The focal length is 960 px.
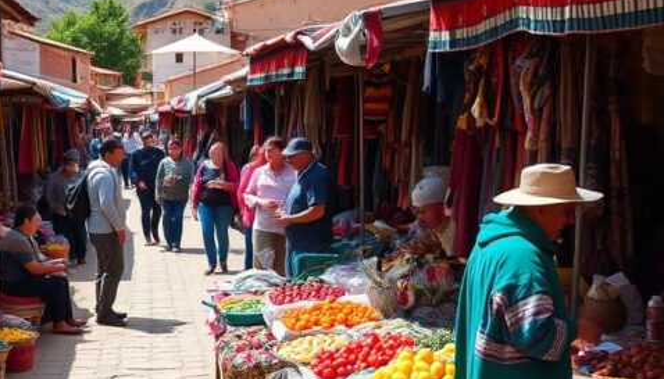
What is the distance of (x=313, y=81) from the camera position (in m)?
11.1

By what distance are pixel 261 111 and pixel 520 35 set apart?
8.76 m

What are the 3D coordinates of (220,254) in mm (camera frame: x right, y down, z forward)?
(-1585, 923, 13445)

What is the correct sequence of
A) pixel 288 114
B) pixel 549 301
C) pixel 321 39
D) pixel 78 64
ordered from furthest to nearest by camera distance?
pixel 78 64 > pixel 288 114 > pixel 321 39 > pixel 549 301

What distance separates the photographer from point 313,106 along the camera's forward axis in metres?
11.1

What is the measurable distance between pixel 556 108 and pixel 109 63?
63289mm

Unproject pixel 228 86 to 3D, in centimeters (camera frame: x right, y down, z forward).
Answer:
(-167, -166, 1534)

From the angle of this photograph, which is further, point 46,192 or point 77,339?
point 46,192

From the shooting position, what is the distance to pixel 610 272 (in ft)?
20.9

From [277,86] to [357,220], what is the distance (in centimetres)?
350

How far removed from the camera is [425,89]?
704cm

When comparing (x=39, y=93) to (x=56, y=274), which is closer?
(x=56, y=274)

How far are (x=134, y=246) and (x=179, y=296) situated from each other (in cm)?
512

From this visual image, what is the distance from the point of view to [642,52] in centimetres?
636

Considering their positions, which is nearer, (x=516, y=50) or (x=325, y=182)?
(x=516, y=50)

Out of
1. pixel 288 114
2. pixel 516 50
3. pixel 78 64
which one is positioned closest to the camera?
pixel 516 50

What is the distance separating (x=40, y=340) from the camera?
9489 millimetres

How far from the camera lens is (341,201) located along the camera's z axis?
11.7m

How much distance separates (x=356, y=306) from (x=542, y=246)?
307cm

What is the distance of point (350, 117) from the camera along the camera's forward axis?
1091 cm

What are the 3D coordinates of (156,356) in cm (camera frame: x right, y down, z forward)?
(-168, 159, 902)

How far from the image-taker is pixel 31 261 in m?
9.41

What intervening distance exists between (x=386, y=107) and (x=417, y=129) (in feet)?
2.63
